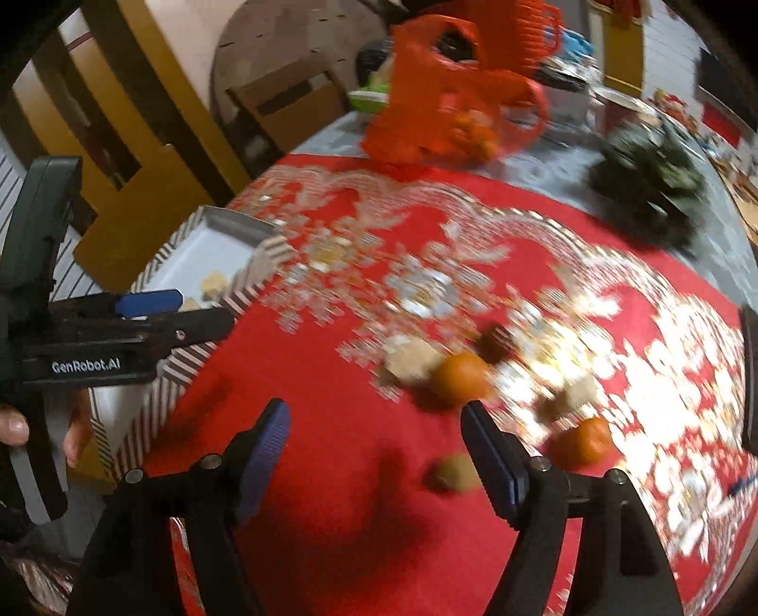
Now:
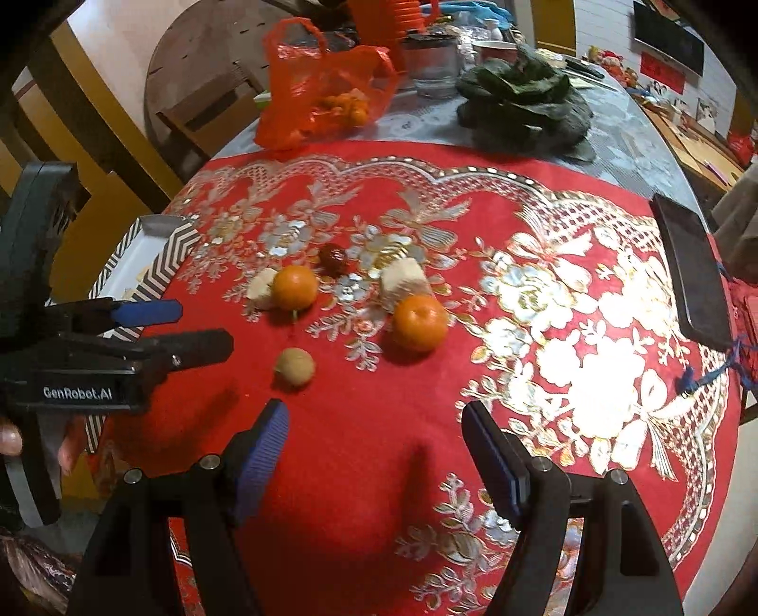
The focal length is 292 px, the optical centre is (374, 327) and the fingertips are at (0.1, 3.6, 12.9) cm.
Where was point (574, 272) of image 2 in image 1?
[691, 389]
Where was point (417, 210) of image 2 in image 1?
[574, 295]
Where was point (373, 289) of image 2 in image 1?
[542, 392]
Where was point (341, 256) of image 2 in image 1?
[506, 340]
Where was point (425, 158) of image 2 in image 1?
[568, 225]
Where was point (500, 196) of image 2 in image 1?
[641, 295]
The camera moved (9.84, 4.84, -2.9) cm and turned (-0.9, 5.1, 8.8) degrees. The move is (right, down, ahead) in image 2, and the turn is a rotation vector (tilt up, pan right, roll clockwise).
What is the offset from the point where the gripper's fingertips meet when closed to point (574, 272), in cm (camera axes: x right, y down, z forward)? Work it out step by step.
In image 1: (691, 389)
Lens distortion: too large to triangulate
Estimated depth: about 17.0 cm
Right of the camera: about 14.4 cm
Down from the camera: about -3.9 cm
Offset = (right, down, depth) - fingertips = (14.4, -3.9, 17.0) - (0.1, 3.6, 12.9) = (14.3, -7.5, 4.1) cm
If I closed now, would that point be between the fingertips? no
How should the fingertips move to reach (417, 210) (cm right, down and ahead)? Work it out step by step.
In image 1: (574, 295)
Lens distortion: too large to triangulate
Estimated depth: about 23.1 cm
Right of the camera: about 3.7 cm
Down from the camera: about -9.9 cm
Offset = (right, down, depth) - fingertips = (3.7, -9.9, 23.1) - (0.1, 3.6, 12.9) = (3.6, -13.5, 10.2) cm
If I closed now, would that point be between the fingertips? no
